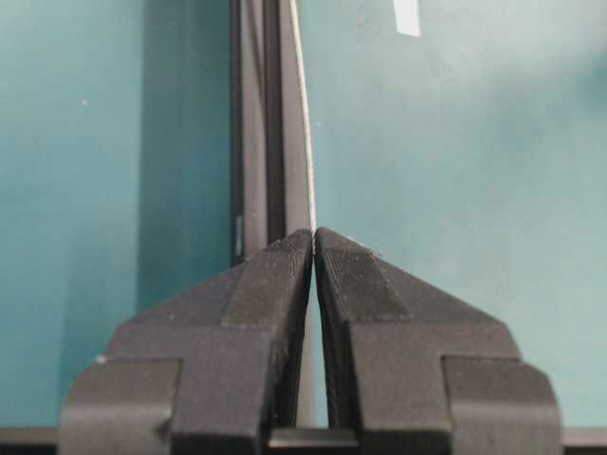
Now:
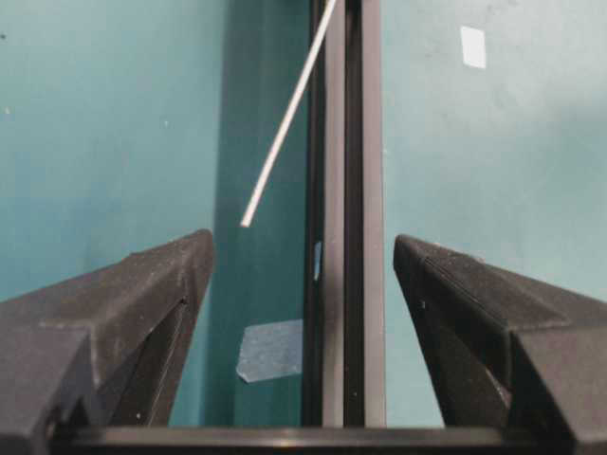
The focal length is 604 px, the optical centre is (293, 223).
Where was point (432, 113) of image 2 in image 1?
[365, 84]
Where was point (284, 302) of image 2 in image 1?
hidden
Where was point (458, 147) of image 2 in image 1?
[393, 117]
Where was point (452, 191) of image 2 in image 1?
[388, 163]
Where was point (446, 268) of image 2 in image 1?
on the gripper
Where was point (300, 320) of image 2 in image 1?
hidden
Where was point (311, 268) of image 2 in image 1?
[234, 240]
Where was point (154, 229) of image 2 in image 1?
[74, 211]
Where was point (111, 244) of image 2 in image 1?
[28, 228]
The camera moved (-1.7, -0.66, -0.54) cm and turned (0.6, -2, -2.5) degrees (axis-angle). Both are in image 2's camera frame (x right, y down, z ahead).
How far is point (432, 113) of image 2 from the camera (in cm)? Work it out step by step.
In image 1: (365, 84)
Lens distortion: small
Corrected for the turn = (365, 84) rotated by (-0.6, 2, 2.5) degrees = (392, 94)
Parallax in x = 392 − 432 = -40 px
Pixels from centre = 392 − 293 = 99 px
Depth = (focal length × move right − pixels from centre × move ahead) / parallax = (604 × (-1.7) − 99 × (-0.54)) / (-40) = (-1026.8 − (-53.46)) / (-40) = -973.34 / (-40) = 24.3 cm
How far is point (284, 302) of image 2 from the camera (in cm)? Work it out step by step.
In image 1: hidden, so can't triangulate
Depth by eye ≈ 20.8 cm
